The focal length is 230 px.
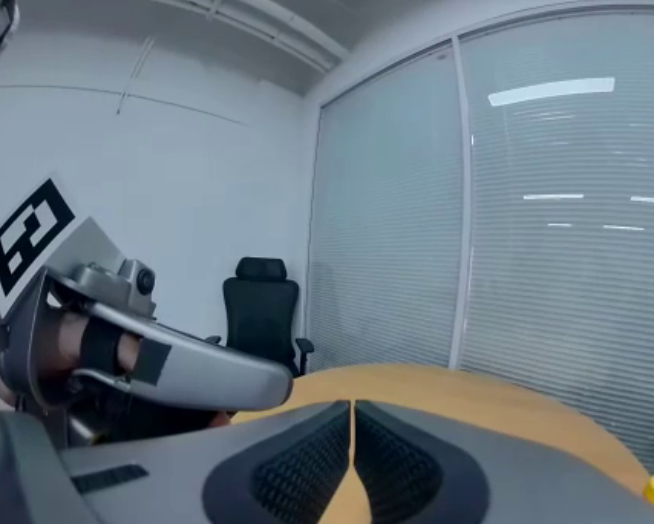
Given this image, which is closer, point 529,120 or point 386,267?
point 529,120

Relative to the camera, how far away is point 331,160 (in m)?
1.526

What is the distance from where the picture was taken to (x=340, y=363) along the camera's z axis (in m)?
1.345

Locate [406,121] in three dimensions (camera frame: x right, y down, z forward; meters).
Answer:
(0.401, -0.747, 1.088)

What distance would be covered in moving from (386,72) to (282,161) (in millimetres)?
964

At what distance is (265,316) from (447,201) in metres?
1.284

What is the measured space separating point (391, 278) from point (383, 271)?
57mm

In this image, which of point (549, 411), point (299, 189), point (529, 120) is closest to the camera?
point (549, 411)

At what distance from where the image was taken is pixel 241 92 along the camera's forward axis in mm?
1552

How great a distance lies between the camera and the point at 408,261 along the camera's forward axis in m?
1.049

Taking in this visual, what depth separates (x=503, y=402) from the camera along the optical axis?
50.8 centimetres

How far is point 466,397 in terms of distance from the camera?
56.6 cm

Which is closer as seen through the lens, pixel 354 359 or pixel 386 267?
pixel 386 267

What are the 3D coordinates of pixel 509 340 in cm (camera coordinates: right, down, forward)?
(67.7, 28.3, 67.4)

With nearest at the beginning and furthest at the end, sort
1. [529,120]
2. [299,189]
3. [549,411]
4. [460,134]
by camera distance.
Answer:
[549,411], [529,120], [460,134], [299,189]

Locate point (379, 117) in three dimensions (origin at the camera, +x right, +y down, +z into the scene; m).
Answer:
(0.287, -0.854, 1.231)

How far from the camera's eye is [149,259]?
1.275 m

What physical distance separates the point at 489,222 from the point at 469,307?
34.8 centimetres

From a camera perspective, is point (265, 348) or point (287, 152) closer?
point (265, 348)

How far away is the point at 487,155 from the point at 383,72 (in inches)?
35.85

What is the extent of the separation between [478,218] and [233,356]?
0.984 meters

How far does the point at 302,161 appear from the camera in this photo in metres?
1.761

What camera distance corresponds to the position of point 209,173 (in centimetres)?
146.9
